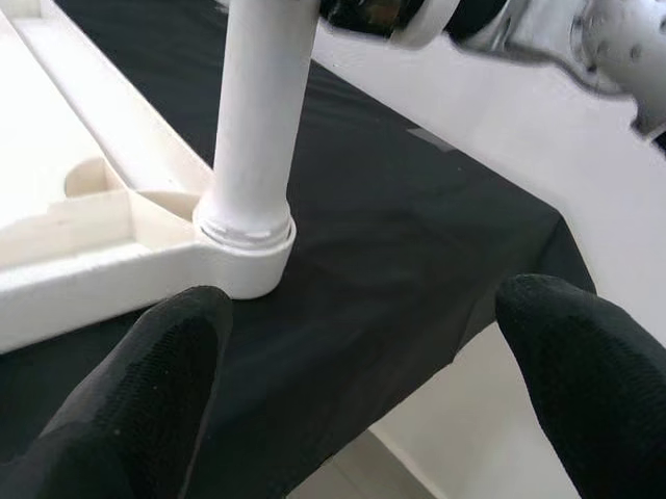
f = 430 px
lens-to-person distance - Not in view
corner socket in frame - Yes
